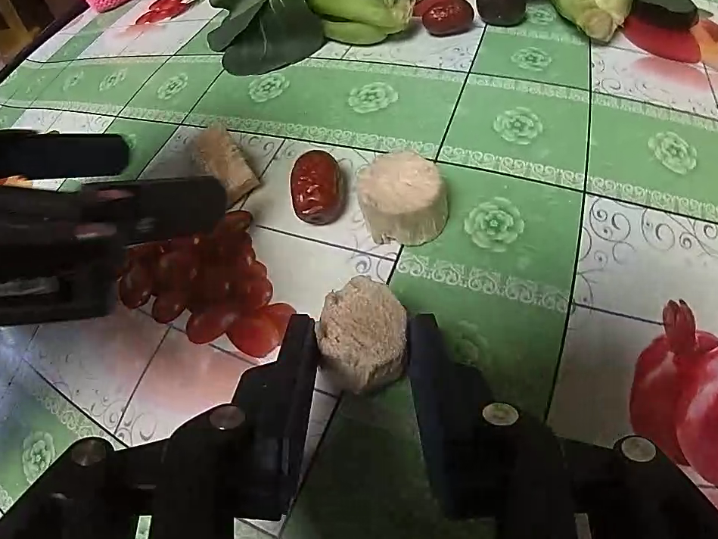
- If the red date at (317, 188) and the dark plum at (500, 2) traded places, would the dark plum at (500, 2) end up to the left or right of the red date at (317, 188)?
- Left.
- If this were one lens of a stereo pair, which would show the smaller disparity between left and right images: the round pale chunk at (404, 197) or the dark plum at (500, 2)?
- The dark plum.
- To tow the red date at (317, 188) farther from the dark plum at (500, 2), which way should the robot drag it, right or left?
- Left.
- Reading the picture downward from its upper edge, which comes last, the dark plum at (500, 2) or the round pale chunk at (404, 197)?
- The round pale chunk.
